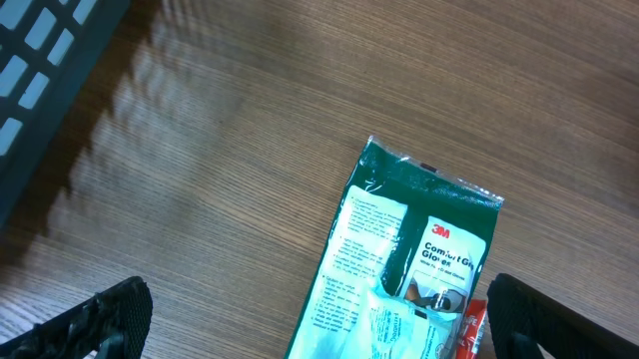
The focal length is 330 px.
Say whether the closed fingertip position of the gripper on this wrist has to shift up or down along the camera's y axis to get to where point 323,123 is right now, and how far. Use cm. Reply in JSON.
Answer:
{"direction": "up", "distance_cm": 8.5}

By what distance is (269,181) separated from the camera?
28.0 centimetres

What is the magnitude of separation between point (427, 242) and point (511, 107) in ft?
0.54

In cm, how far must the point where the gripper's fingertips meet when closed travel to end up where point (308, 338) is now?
17.1

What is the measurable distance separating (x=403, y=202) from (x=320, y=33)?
0.18 metres

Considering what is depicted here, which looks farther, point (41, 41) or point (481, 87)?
point (481, 87)

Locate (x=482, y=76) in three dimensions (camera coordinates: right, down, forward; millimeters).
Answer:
(159, -102, 316)

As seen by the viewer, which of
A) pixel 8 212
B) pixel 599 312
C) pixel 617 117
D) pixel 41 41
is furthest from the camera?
pixel 617 117

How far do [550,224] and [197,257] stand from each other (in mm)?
315

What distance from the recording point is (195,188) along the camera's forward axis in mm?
273

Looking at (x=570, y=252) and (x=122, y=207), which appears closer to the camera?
(x=122, y=207)

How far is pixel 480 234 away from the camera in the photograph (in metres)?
0.28

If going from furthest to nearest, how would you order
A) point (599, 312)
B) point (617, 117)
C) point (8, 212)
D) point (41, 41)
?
point (617, 117) > point (599, 312) > point (8, 212) > point (41, 41)

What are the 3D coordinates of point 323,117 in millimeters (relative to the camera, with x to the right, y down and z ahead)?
(3, -57, 294)

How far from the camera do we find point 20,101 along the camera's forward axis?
0.22m

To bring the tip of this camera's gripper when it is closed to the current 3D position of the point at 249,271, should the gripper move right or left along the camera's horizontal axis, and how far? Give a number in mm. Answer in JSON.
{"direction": "left", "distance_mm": 58}

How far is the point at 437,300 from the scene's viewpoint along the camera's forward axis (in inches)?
10.29

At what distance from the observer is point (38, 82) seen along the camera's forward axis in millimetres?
226

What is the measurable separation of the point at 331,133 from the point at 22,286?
0.28m

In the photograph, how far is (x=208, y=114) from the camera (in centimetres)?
28.5

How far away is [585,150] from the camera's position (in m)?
0.31

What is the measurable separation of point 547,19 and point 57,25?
0.44m

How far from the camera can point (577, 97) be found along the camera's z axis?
1.055 ft

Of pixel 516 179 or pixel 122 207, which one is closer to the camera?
pixel 122 207

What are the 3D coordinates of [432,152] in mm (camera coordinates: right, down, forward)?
(103, -26, 298)

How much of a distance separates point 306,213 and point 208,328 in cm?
12.0

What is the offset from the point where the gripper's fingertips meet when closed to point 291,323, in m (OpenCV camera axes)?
(-0.023, 0.083, 0.167)
